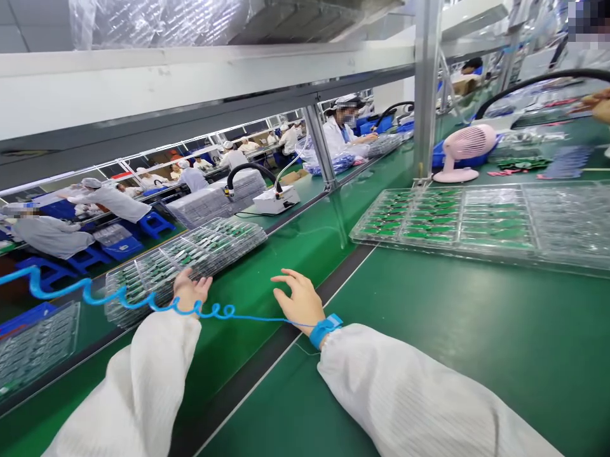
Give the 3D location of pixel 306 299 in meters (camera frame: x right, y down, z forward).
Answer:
(0.000, 0.164, 0.354)

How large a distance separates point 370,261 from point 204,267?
0.443 m

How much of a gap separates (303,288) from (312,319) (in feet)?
0.217

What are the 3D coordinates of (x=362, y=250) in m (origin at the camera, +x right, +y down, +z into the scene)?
(0.140, 0.074, 0.549)

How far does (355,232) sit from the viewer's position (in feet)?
1.852

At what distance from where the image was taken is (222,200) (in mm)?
1979

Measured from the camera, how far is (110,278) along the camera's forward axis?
22.36 inches

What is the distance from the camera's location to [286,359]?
12.62 inches

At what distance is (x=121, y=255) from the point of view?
2737 millimetres

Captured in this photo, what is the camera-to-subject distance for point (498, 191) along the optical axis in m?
0.633

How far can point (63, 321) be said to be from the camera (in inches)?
19.61

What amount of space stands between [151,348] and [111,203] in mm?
3991

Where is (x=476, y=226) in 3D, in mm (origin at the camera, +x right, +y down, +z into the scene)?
(358, -4, 515)

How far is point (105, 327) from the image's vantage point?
0.447 m

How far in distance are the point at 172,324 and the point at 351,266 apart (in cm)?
38.9

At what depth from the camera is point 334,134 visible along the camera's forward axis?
190.8cm
